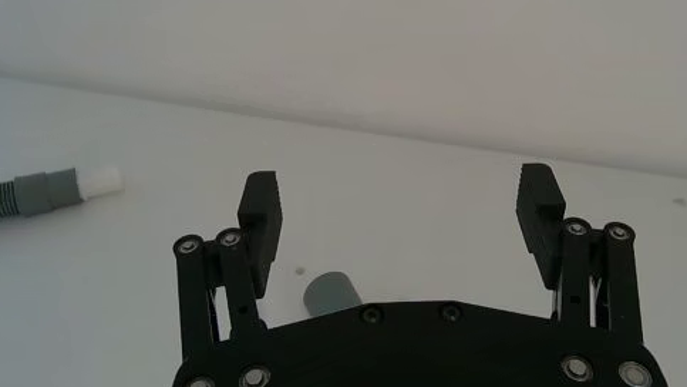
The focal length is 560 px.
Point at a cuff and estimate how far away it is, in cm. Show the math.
Pixel: (330, 290)
Edges: (303, 300), (352, 285)
Size in the image = sqrt((352 - 303)^2 + (300 - 285)^2) = 51 px
Physical size ≈ 3.0 cm
Distance from the camera = focal length * physical size / size in the image = 560 * 3.0 / 51 = 32.9 cm
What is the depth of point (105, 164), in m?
0.44
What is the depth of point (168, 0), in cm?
47.9
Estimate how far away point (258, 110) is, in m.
0.52
